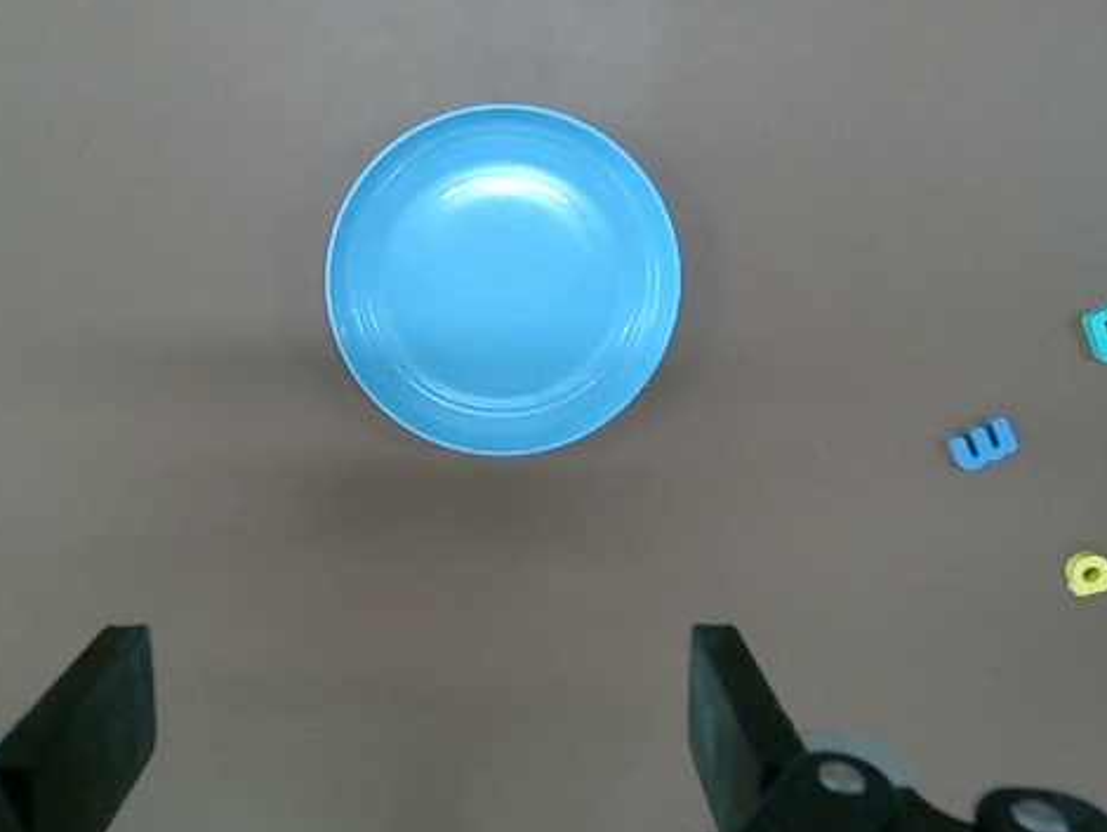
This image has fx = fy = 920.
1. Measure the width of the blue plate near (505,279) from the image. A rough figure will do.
Around 20 centimetres.
